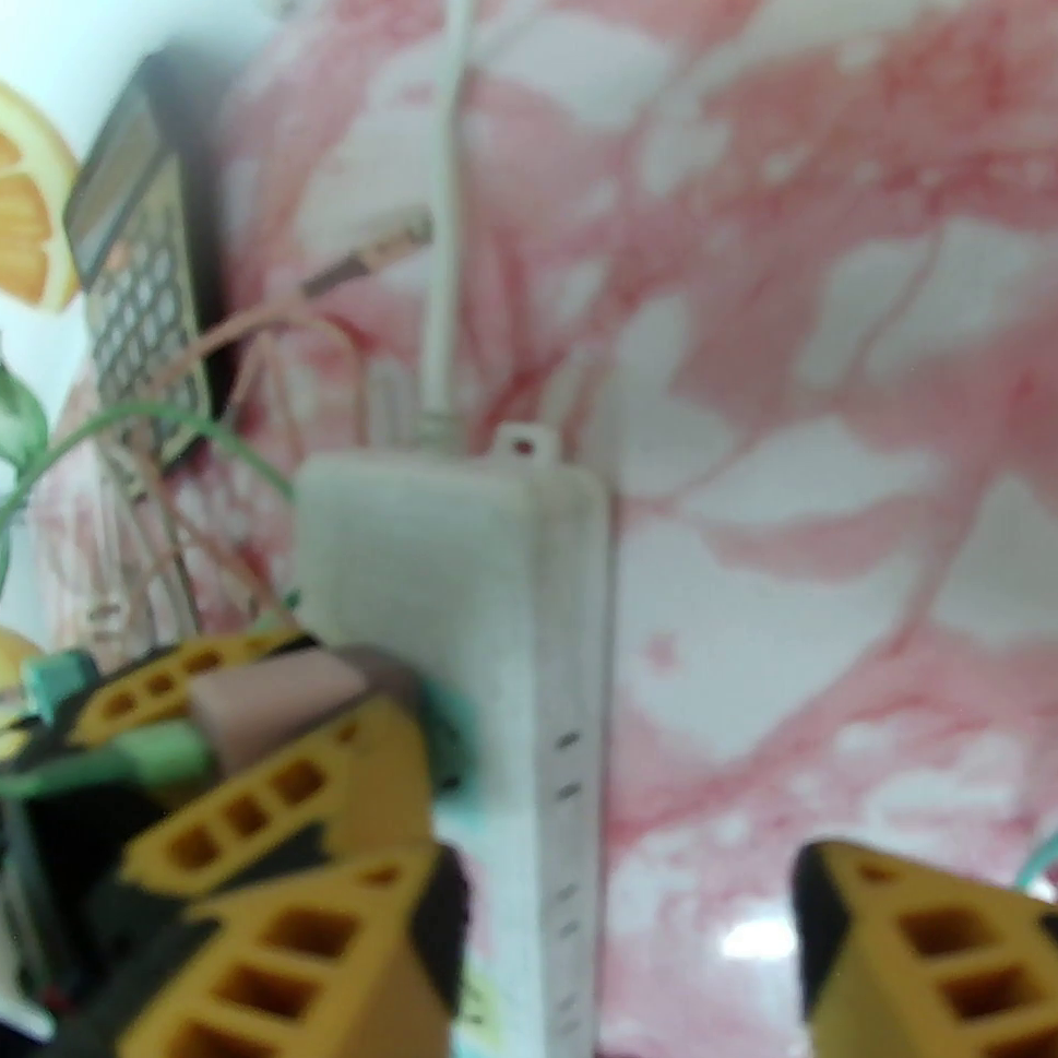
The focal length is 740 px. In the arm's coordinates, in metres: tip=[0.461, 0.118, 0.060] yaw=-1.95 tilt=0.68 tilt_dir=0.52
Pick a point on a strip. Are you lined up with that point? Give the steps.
Strip: at (456, 567)
Going straight down, the gripper lands at: (795, 754)
Gap right in the picture ≈ -0.058 m
Gap up in the picture ≈ 0.037 m
Picture right, in the arm's axes = (cos(yaw), sin(yaw)) = (cos(-1.95), sin(-1.95)) = (-0.370, -0.929)
Picture up, in the arm's axes = (-sin(yaw), cos(yaw)) = (0.929, -0.370)
Move = gap right · picture right + gap up · picture up = -0.058 · (-0.370, -0.929) + 0.037 · (0.929, -0.370) = (0.056, 0.040) m
Goal = tip + move = (0.461, 0.118) + (0.056, 0.040) = (0.517, 0.158) m
Length of the move = √(0.056² + 0.040²) = 0.069 m
Lined up (within 0.02 m)? 0.069 ≥ 0.02, so no
